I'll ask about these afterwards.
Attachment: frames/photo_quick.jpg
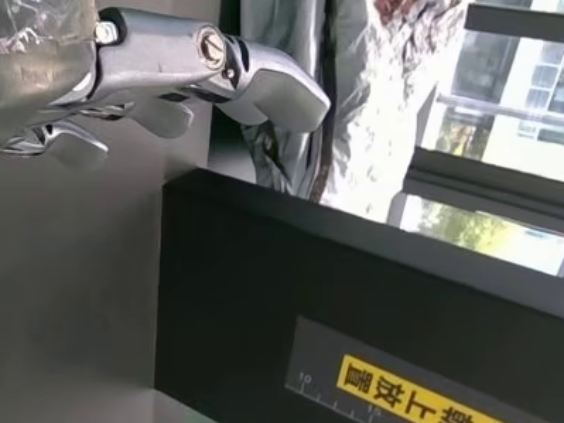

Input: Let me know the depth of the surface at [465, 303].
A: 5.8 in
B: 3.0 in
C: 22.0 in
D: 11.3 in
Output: D
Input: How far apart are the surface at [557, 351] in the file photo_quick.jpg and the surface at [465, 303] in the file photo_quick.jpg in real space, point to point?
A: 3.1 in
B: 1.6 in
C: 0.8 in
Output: B
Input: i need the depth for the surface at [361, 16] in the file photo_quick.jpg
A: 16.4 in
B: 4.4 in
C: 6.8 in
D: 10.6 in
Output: A
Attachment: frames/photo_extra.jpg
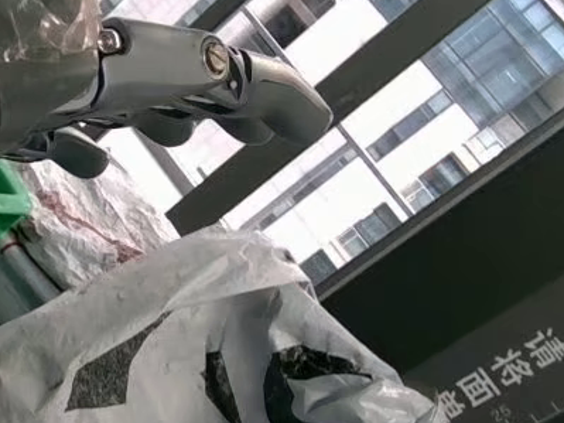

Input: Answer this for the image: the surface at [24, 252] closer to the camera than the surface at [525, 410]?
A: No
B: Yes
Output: A
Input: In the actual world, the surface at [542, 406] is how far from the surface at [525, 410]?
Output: 0.3 in
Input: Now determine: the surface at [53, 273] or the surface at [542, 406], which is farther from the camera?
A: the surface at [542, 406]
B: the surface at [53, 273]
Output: B
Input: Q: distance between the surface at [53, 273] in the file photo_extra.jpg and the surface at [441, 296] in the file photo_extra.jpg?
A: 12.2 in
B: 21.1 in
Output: A
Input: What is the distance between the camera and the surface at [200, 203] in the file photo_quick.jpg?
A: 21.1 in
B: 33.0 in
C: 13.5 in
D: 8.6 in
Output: C
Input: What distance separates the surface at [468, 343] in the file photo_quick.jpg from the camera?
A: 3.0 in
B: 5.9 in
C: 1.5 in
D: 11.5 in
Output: D
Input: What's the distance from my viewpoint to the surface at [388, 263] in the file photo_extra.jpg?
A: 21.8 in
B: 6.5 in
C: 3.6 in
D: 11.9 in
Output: D
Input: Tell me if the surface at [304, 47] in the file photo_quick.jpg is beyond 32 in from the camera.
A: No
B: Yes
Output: A
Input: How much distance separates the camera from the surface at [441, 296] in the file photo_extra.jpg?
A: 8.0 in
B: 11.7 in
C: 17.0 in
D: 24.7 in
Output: B
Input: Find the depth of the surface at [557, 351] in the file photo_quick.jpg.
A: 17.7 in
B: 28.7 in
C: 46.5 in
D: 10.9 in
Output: D
